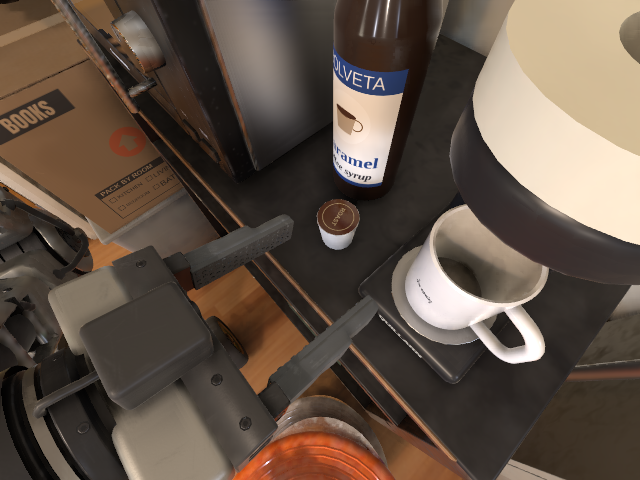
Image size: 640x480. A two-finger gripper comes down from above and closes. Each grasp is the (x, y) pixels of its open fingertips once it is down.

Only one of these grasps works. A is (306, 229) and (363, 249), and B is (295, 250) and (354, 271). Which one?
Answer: A

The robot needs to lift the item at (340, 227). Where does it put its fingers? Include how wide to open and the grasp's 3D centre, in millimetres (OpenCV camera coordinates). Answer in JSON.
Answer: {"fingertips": [[308, 230], [367, 232]], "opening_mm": 67, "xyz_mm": [20, -10, 338]}

